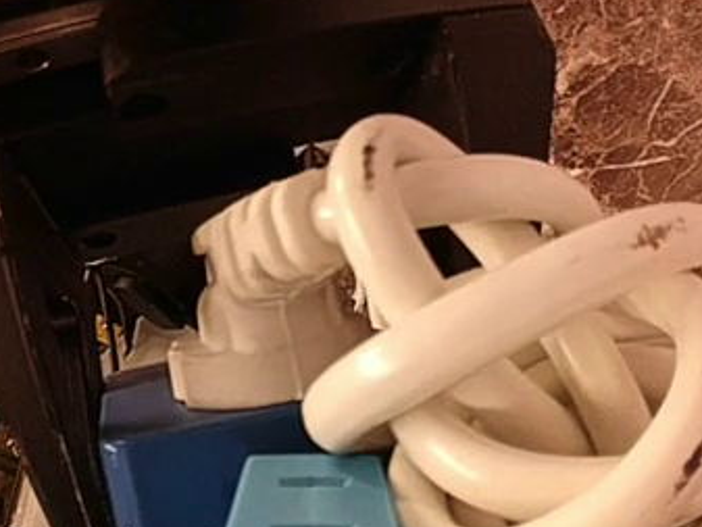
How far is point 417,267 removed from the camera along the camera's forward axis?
0.075m

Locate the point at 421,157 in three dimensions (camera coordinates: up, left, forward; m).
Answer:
(0.012, -0.008, 0.081)

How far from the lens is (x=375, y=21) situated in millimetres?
106

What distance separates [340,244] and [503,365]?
2.4 centimetres

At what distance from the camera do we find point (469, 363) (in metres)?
0.073

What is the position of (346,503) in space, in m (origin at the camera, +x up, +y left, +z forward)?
(-0.027, 0.000, 0.078)

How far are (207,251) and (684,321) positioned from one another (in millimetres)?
64

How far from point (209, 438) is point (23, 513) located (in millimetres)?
783

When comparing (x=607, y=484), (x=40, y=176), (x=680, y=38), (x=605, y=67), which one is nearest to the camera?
(x=607, y=484)

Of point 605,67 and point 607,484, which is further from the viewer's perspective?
point 605,67

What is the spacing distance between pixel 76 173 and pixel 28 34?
2.8 centimetres

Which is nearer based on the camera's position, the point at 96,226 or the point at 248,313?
the point at 248,313

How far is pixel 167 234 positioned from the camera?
147mm

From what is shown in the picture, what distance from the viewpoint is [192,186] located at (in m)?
0.137

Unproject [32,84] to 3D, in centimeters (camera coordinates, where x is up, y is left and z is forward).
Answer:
(3.1, 5.3, 11.0)

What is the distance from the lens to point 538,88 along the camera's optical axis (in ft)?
0.362

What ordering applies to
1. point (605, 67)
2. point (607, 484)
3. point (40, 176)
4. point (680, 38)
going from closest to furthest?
1. point (607, 484)
2. point (40, 176)
3. point (680, 38)
4. point (605, 67)

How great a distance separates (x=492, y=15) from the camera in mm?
108

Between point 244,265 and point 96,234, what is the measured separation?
0.065 meters

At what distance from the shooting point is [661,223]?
79 millimetres

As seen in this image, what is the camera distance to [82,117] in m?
0.111

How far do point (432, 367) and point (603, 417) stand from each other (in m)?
0.025

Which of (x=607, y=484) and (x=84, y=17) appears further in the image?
(x=84, y=17)
